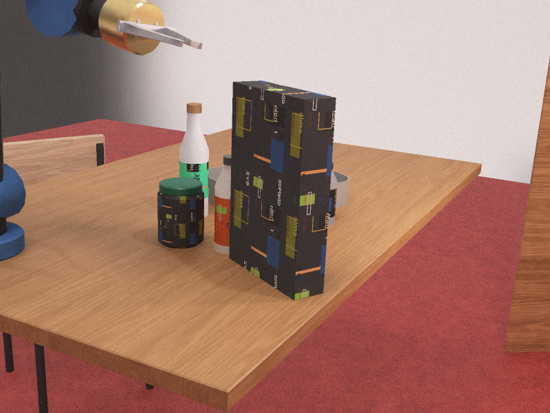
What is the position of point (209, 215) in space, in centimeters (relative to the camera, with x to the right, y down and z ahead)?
(-13.7, 1.9, 143.0)

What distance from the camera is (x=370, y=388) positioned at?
251.6 centimetres

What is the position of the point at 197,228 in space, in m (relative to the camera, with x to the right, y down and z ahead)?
(-0.140, 0.039, 1.242)

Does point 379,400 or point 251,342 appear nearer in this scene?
point 251,342

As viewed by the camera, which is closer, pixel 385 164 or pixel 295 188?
pixel 295 188

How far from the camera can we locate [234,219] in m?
1.172

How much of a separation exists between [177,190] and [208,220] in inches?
8.06

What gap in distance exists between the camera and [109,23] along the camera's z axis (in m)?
0.995

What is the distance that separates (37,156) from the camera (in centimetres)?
238.8

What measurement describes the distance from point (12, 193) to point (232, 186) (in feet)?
1.230

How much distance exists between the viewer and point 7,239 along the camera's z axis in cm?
115.6

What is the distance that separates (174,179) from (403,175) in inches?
30.11

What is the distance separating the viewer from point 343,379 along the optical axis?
2567 millimetres

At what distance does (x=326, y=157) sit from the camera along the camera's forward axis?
1010 mm

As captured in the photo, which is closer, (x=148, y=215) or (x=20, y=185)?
(x=20, y=185)

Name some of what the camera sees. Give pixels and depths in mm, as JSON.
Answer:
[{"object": "jar", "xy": [181, 213], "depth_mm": 1216}, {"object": "bottle", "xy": [195, 151], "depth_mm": 1369}, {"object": "box", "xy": [281, 184], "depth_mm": 1036}]

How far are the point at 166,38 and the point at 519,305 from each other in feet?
7.293

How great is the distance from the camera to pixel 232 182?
3.802 ft
